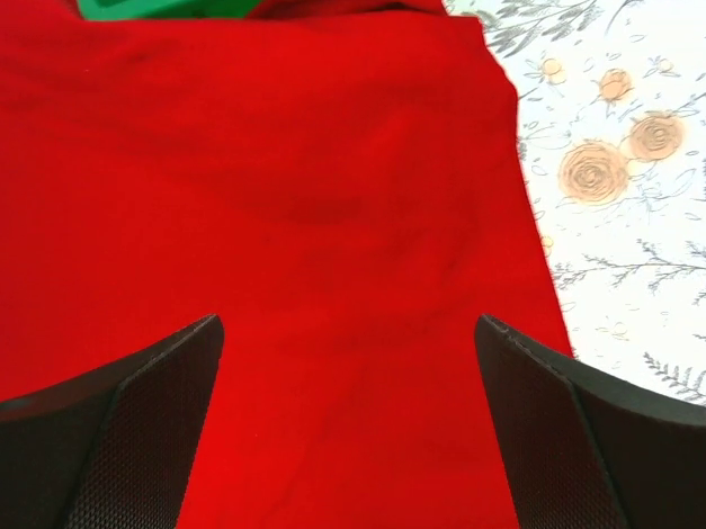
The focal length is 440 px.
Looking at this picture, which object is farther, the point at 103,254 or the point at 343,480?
the point at 103,254

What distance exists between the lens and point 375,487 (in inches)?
10.84

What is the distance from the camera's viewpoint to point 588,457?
7.8 centimetres

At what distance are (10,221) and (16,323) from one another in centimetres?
7.5

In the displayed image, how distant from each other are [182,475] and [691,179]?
0.30m

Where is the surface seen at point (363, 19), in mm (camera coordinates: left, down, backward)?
(-6, -153, -276)

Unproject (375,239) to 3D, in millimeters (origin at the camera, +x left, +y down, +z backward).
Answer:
(-14, -16, -283)

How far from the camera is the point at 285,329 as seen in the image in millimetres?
289

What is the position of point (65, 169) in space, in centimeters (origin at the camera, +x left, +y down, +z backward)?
(20.9, -6.9, -31.8)

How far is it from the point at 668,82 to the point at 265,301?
0.28 m

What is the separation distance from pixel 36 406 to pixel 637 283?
28.8cm

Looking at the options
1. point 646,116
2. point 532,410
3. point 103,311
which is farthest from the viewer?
point 103,311

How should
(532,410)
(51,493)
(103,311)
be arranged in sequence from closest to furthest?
1. (51,493)
2. (532,410)
3. (103,311)

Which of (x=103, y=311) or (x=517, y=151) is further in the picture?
(x=103, y=311)

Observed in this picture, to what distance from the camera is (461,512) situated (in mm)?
267

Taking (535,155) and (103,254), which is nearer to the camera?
(535,155)

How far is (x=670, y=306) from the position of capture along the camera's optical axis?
254mm

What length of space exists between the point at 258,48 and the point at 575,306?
0.823 ft

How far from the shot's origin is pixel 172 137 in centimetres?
29.5

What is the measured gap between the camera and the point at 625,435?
0.221ft

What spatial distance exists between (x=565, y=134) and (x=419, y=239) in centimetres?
10.9

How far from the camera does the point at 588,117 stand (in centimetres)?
26.7

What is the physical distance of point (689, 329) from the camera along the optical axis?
252mm
